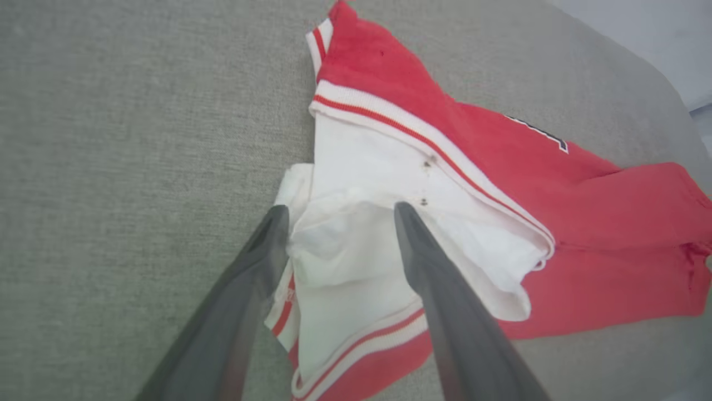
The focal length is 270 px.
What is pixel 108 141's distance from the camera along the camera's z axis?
0.12 meters

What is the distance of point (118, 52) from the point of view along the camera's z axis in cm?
13.6

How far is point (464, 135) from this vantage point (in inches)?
6.74

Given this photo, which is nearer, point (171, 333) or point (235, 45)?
point (171, 333)

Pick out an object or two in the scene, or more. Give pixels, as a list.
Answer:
- white sleeve [356, 262]

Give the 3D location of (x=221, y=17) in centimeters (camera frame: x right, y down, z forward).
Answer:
(-8.1, -10.5, 16.2)

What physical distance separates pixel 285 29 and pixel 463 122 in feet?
0.43

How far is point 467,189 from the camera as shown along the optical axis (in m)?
0.15

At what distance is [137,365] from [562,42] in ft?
1.51

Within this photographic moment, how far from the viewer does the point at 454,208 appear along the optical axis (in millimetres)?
149

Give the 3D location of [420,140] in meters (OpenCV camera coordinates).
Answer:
(0.035, -0.027, 0.148)

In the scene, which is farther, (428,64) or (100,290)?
(428,64)

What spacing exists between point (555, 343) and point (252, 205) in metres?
0.23

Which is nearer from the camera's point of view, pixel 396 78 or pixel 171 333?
pixel 171 333

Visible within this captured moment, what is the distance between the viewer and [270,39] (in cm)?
16.9

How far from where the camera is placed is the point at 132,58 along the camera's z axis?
137mm

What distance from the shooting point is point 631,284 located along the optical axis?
0.23 metres

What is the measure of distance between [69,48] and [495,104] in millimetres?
275
